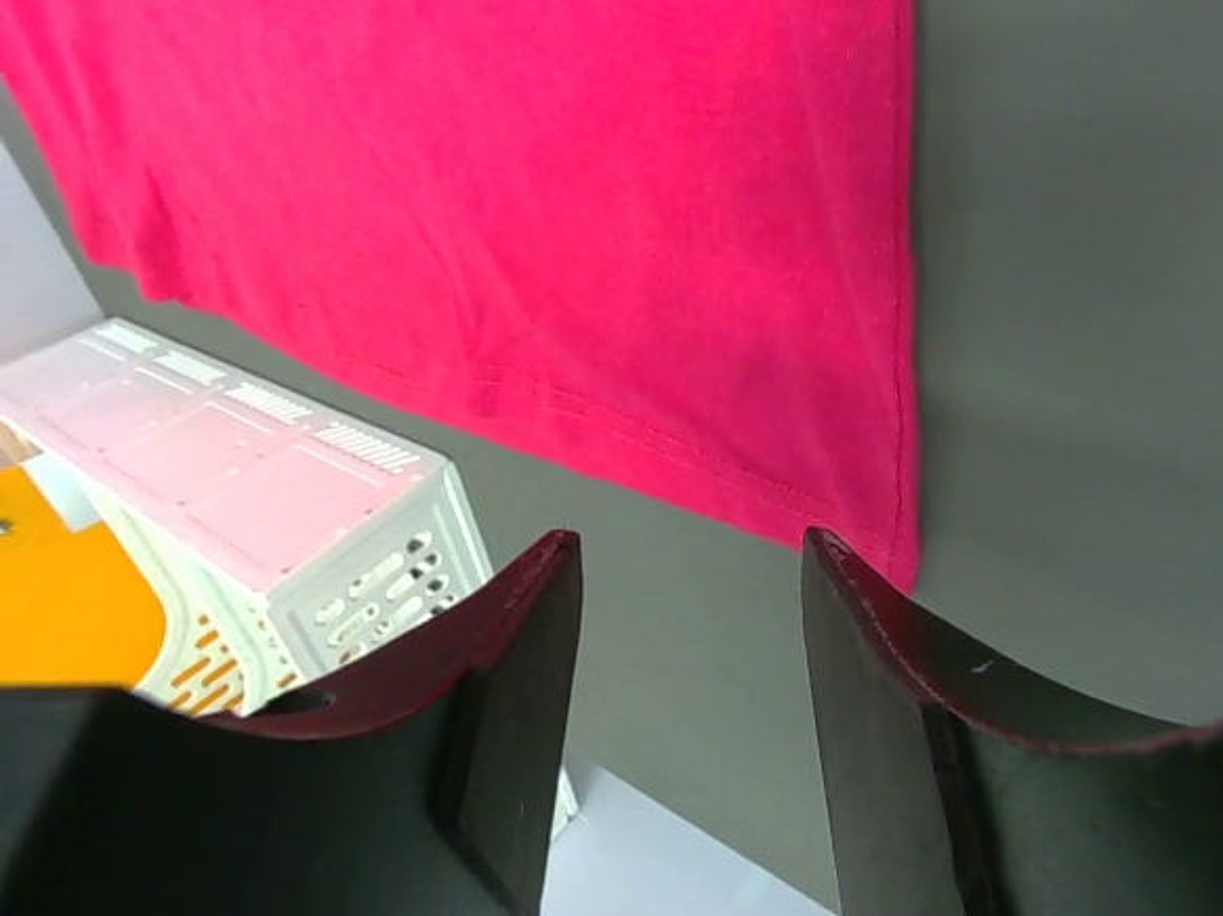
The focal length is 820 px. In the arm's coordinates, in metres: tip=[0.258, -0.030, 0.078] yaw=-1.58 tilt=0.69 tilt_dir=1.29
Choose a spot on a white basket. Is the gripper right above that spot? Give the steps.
White basket: pixel (297, 534)
Where the gripper would land: (859, 395)
Offset right in the picture ≈ -0.183 m
Offset up in the picture ≈ -0.109 m
Picture right, in the arm's axes = (cos(yaw), sin(yaw)) = (cos(-1.58), sin(-1.58)) = (-0.009, -1.000)
Picture up, in the arm's axes = (-sin(yaw), cos(yaw)) = (1.000, -0.009)
Move = offset right × picture right + offset up × picture up = -0.183 × (-0.009, -1.000) + (-0.109) × (1.000, -0.009) = (-0.107, 0.184) m
New position = tip + move = (0.258, -0.030) + (-0.107, 0.184) = (0.151, 0.154) m
Distance to move = √((-0.107)² + 0.184²) = 0.213 m
Lined up (within 0.02 m)? 0.213 ≥ 0.02, so no
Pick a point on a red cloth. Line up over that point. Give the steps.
Red cloth: pixel (568, 194)
Where the gripper would land: (859, 395)
Offset right in the picture ≈ -0.084 m
Offset up in the picture ≈ 0.026 m
Picture right, in the arm's axes = (cos(yaw), sin(yaw)) = (cos(-1.58), sin(-1.58)) = (-0.009, -1.000)
Picture up, in the arm's axes = (-sin(yaw), cos(yaw)) = (1.000, -0.009)
Move = offset right × picture right + offset up × picture up = -0.084 × (-0.009, -1.000) + 0.026 × (1.000, -0.009) = (0.027, 0.084) m
New position = tip + move = (0.258, -0.030) + (0.027, 0.084) = (0.285, 0.054) m
Distance to move = √(0.027² + 0.084²) = 0.088 m
Lined up to begin with (within 0.02 m)? 0.088 ≥ 0.02, so no
